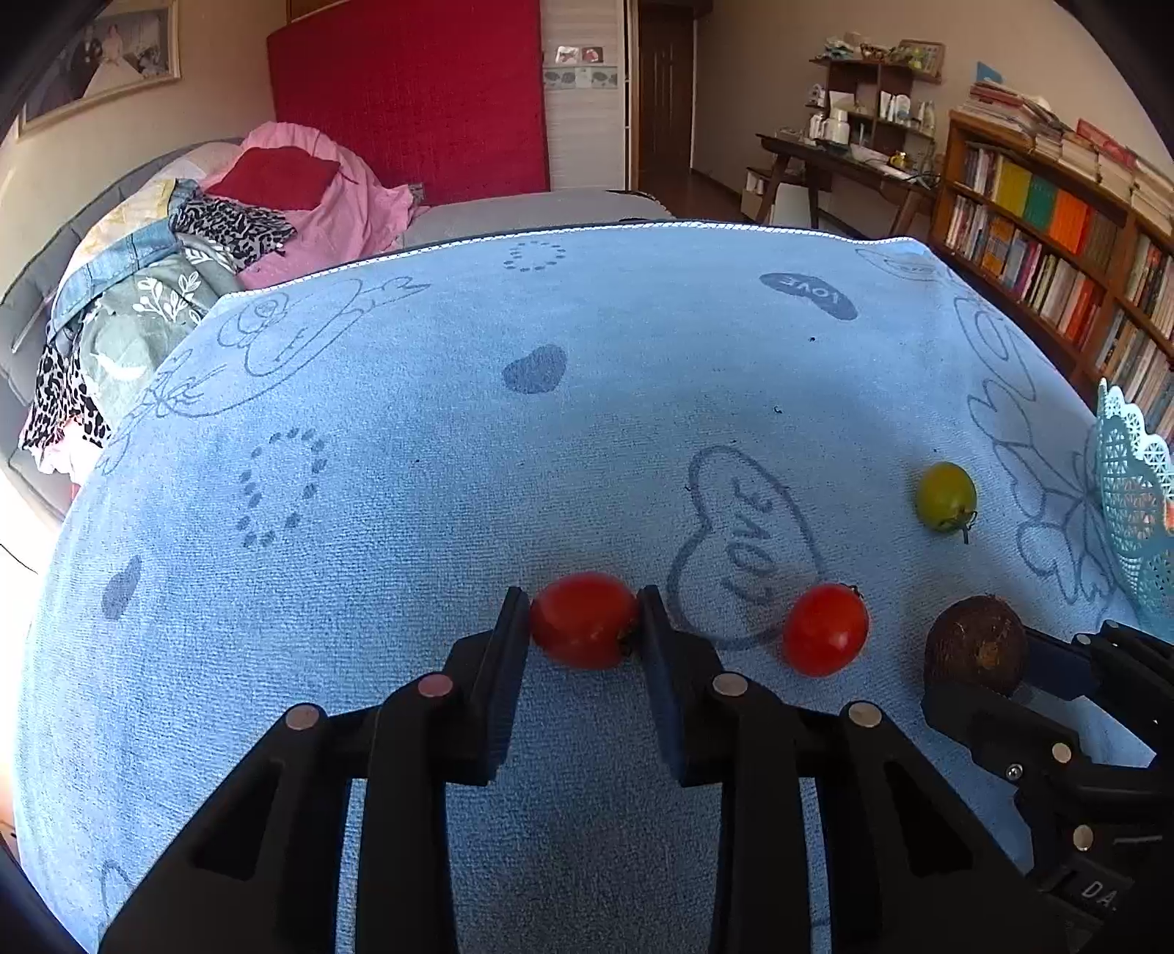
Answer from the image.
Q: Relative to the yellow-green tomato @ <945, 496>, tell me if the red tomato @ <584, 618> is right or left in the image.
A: Left.
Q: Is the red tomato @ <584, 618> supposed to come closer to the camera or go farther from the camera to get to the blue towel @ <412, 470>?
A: Farther.
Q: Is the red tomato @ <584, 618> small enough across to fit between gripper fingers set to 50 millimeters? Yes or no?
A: Yes.
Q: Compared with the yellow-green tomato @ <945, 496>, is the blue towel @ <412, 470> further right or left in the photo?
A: Left.
